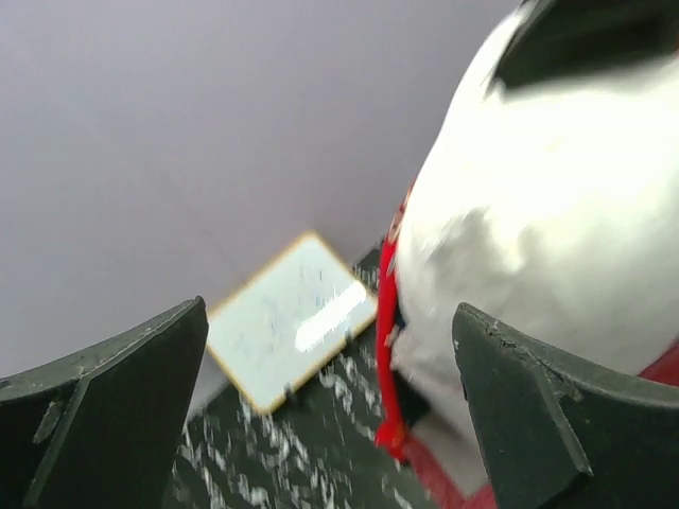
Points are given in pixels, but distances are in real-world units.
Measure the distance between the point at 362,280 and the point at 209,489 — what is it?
1.570 ft

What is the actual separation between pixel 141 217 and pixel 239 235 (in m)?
0.17

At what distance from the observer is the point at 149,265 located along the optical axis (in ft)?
2.25

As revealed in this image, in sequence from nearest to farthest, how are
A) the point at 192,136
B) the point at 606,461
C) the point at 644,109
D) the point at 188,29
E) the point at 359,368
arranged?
the point at 606,461, the point at 644,109, the point at 188,29, the point at 192,136, the point at 359,368

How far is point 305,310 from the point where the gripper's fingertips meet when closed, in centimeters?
64.3

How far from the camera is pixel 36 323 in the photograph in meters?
0.62

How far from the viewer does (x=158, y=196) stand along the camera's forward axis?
2.124ft

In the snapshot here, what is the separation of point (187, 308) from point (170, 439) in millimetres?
39

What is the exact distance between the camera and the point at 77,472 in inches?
2.97

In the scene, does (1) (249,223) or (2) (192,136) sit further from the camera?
(1) (249,223)

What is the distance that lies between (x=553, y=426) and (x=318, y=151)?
2.406 feet

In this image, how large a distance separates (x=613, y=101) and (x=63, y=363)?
0.23 metres

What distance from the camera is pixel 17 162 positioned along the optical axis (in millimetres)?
526

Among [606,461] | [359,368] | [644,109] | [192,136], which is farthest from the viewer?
[359,368]

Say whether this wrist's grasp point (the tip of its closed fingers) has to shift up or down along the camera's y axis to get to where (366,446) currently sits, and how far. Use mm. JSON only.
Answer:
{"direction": "down", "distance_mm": 282}

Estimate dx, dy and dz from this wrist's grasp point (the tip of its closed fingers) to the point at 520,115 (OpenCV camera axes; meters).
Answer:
(0.093, -0.088, 0.051)

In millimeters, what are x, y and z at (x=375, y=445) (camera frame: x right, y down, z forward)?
(68, 297, 652)

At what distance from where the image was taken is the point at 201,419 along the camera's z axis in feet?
2.65

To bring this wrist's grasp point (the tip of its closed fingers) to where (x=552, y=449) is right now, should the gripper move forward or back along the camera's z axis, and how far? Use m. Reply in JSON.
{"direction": "back", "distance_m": 0.069}

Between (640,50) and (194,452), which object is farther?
(194,452)

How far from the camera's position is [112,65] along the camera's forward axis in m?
0.54

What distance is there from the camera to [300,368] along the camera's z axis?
2.472 ft

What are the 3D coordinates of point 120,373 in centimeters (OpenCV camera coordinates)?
(-4.6, 2.5, 8.9)

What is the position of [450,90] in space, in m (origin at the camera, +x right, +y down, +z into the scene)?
(0.255, -0.359, 0.889)

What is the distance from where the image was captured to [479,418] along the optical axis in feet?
0.39

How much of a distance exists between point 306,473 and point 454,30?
86.7 centimetres

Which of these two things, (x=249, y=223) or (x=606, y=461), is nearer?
(x=606, y=461)
